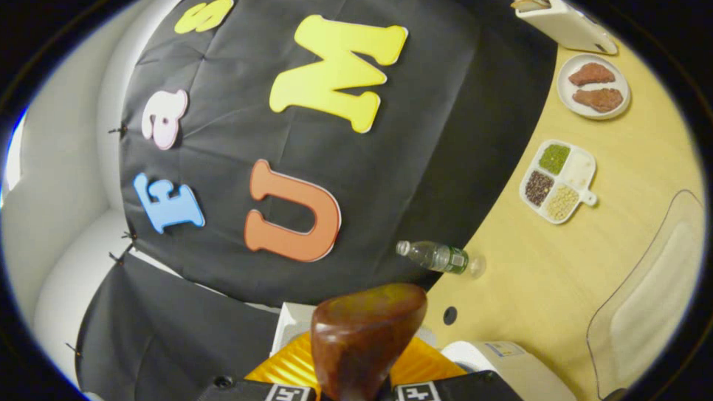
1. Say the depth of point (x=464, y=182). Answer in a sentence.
Point (x=464, y=182) has a depth from the camera of 596mm.
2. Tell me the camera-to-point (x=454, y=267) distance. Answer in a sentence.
In camera coordinates, point (x=454, y=267) has a depth of 470mm.
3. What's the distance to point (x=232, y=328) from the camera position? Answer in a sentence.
The depth of point (x=232, y=328) is 740mm.
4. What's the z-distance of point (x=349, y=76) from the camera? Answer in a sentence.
Point (x=349, y=76) has a depth from the camera of 536mm.
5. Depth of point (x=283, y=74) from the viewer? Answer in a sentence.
Point (x=283, y=74) appears at a camera distance of 549mm.
